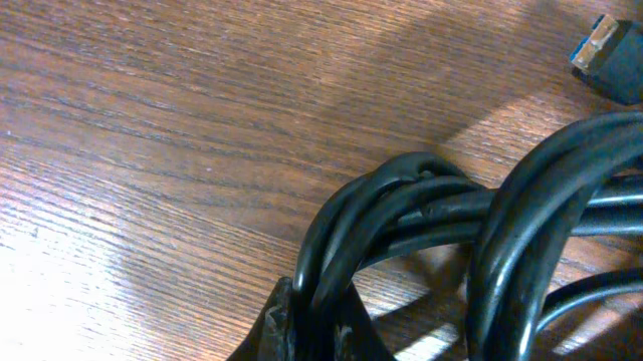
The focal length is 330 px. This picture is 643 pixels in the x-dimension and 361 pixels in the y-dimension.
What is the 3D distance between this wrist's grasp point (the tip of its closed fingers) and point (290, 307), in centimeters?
2.2

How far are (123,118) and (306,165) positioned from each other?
0.200 ft

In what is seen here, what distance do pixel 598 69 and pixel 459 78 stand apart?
3.7 cm

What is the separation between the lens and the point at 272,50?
4.03 inches

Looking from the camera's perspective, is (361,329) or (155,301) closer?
(361,329)

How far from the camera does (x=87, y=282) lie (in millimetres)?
104

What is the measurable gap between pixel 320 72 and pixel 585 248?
0.099m

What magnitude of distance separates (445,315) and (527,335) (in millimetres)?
33

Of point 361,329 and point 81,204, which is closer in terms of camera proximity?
point 361,329

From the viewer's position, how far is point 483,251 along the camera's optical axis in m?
0.076

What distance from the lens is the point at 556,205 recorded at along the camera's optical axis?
70mm

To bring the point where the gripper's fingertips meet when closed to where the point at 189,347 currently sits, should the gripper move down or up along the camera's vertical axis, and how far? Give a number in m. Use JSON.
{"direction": "down", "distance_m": 0.020}

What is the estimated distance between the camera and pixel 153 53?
103 mm

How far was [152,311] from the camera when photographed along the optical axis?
104 mm

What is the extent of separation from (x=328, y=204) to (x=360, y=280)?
2.9 centimetres

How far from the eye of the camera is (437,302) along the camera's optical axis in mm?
102

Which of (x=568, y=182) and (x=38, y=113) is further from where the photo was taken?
(x=38, y=113)

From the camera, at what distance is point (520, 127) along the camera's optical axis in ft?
0.332

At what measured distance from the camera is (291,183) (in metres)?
0.103

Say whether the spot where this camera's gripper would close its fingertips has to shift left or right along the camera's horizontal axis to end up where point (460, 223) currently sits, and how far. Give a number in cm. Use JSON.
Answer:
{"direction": "right", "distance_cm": 3.8}

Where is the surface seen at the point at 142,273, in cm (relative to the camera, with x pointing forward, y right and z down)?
(10.4, -5.8, 3.0)

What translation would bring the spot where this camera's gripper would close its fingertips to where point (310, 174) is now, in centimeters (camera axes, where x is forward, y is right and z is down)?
(0.7, -0.3, -3.6)

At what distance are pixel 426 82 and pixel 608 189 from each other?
5.4cm

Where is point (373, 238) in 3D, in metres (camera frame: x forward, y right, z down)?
(0.085, 0.013, 0.015)

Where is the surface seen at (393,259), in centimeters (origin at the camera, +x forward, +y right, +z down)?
(10.2, 2.2, 2.4)
